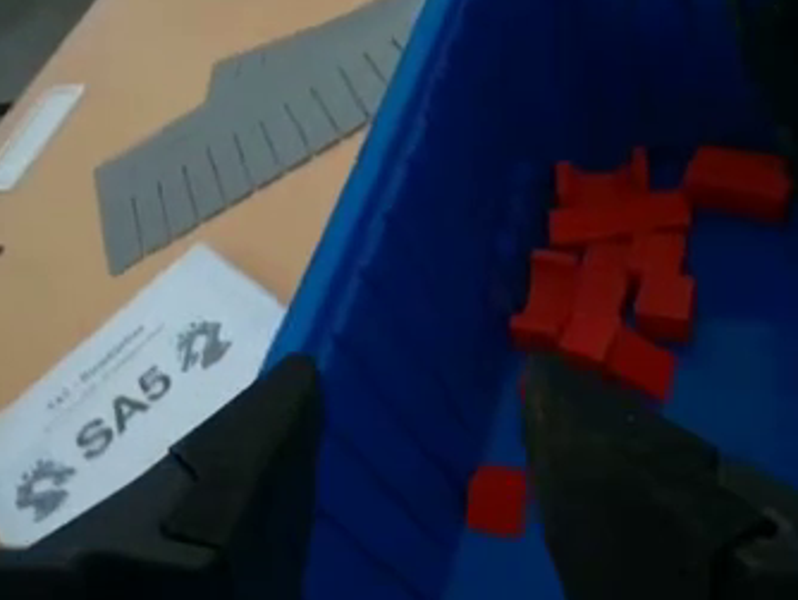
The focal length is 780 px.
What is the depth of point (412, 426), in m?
0.383
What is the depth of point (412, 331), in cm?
37.9
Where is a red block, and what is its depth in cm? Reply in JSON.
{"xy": [500, 484], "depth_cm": 44.2}
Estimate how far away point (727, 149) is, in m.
0.493
